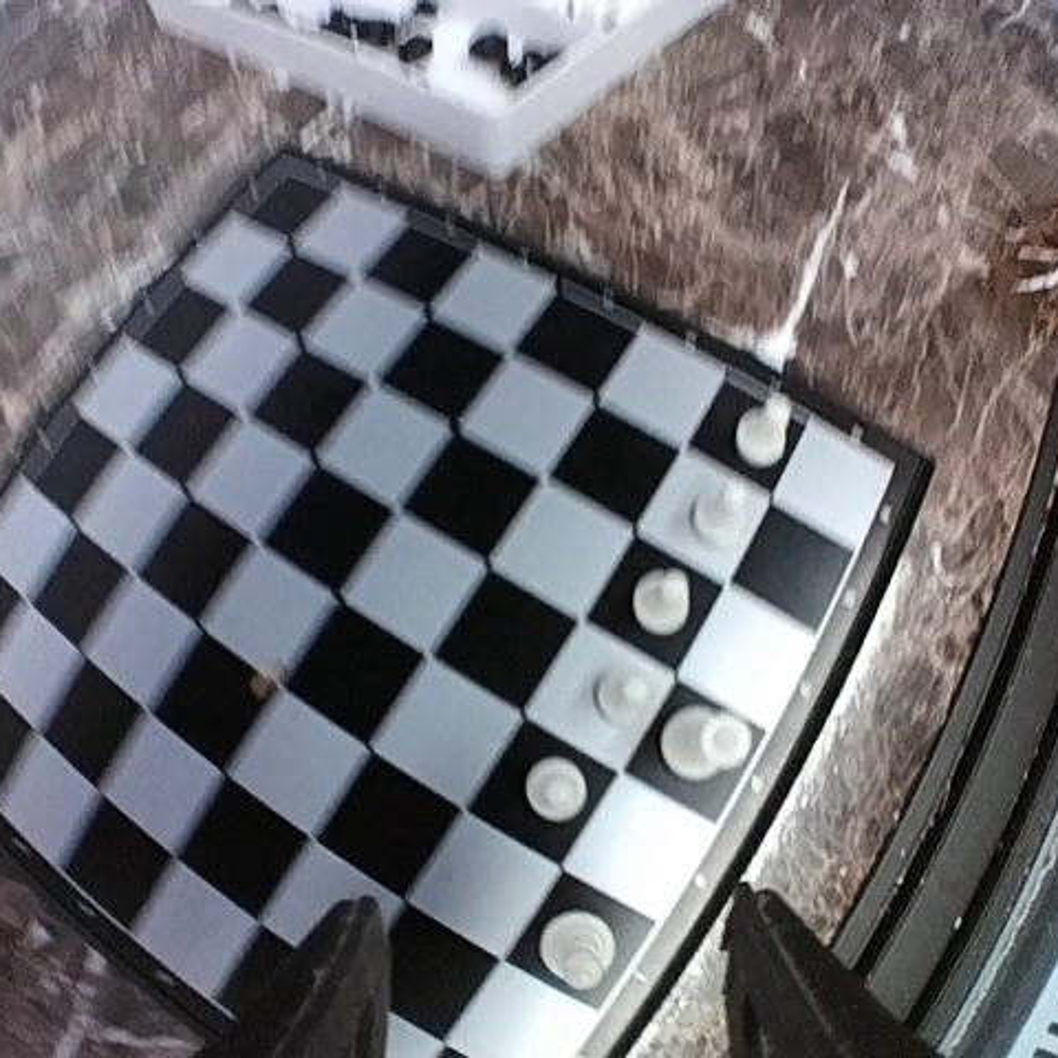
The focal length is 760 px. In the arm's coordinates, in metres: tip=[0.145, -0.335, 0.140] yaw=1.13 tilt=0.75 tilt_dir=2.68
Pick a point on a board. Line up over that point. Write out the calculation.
Board: at (252, 660)
Going straight down, the gripper lands at: (546, 859)
Gap right in the picture ≈ -0.086 m
Gap up in the picture ≈ 0.054 m
Picture right, in the arm's axes = (cos(yaw), sin(yaw)) = (cos(1.13), sin(1.13)) = (0.427, 0.904)
Picture up, in the arm's axes = (-sin(yaw), cos(yaw)) = (-0.904, 0.427)
Move = gap right * picture right + gap up * picture up = -0.086 * (0.427, 0.904) + 0.054 * (-0.904, 0.427) = (-0.086, -0.055) m
Target = tip + move = (0.145, -0.335) + (-0.086, -0.055) = (0.059, -0.390) m
Length of the move = sqrt((-0.086)^2 + (-0.055)^2) = 0.102 m
Lined up before the move (within 0.02 m)? 0.102 >= 0.02, so no
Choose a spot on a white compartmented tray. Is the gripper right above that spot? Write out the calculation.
White compartmented tray: at (448, 100)
Going straight down, the gripper lands at: (546, 859)
Gap right in the picture ≈ -0.035 m
Gap up in the picture ≈ 0.261 m
Picture right, in the arm's axes = (cos(yaw), sin(yaw)) = (cos(1.13), sin(1.13)) = (0.427, 0.904)
Picture up, in the arm's axes = (-sin(yaw), cos(yaw)) = (-0.904, 0.427)
Move = gap right * picture right + gap up * picture up = -0.035 * (0.427, 0.904) + 0.261 * (-0.904, 0.427) = (-0.251, 0.080) m
Target = tip + move = (0.145, -0.335) + (-0.251, 0.080) = (-0.106, -0.255) m
Length of the move = sqrt((-0.251)^2 + 0.080^2) = 0.263 m
Lined up (within 0.02 m)? 0.263 >= 0.02, so no
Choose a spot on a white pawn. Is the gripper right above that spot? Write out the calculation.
White pawn: at (761, 435)
Going straight down, the gripper lands at: (546, 859)
Gap right in the picture ≈ 0.069 m
Gap up in the picture ≈ 0.124 m
Picture right, in the arm's axes = (cos(yaw), sin(yaw)) = (cos(1.13), sin(1.13)) = (0.427, 0.904)
Picture up, in the arm's axes = (-sin(yaw), cos(yaw)) = (-0.904, 0.427)
Move = gap right * picture right + gap up * picture up = 0.069 * (0.427, 0.904) + 0.124 * (-0.904, 0.427) = (-0.083, 0.115) m
Target = tip + move = (0.145, -0.335) + (-0.083, 0.115) = (0.062, -0.220) m
Length of the move = sqrt((-0.083)^2 + 0.115^2) = 0.142 m
Lined up (within 0.02 m)? 0.142 >= 0.02, so no
